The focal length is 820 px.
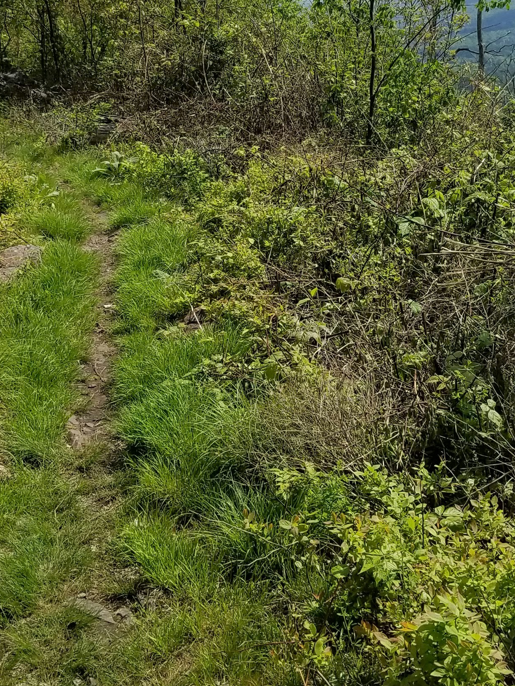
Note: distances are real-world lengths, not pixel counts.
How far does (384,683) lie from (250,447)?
6.58ft

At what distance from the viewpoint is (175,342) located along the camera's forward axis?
23.3ft

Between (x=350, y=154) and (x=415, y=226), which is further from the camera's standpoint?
(x=350, y=154)

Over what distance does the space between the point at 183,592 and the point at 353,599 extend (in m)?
0.94

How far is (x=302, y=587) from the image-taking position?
4.66m

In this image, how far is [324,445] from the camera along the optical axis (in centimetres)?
531

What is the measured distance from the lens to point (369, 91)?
1070 centimetres

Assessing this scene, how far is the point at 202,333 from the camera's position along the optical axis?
7.03 metres

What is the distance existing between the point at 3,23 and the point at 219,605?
19213 mm

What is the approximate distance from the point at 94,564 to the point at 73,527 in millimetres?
356

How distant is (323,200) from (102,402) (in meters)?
3.20

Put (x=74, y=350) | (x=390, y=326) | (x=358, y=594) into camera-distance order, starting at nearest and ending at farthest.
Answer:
1. (x=358, y=594)
2. (x=390, y=326)
3. (x=74, y=350)

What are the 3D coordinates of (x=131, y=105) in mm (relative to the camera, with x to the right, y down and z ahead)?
(-2572, -4801, 15956)

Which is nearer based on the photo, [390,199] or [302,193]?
[390,199]

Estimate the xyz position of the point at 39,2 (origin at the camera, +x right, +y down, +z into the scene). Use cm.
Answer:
(-546, -839, 1903)

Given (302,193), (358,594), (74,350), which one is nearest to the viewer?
(358,594)

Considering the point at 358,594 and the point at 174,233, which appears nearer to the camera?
the point at 358,594

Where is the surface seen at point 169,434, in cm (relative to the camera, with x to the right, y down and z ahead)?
(-61, 58, 598)

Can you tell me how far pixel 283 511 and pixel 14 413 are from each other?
7.52 ft

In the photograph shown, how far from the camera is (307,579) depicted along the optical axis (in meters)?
4.70

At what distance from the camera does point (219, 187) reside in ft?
33.3

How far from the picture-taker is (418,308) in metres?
5.75

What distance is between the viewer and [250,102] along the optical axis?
12647 mm
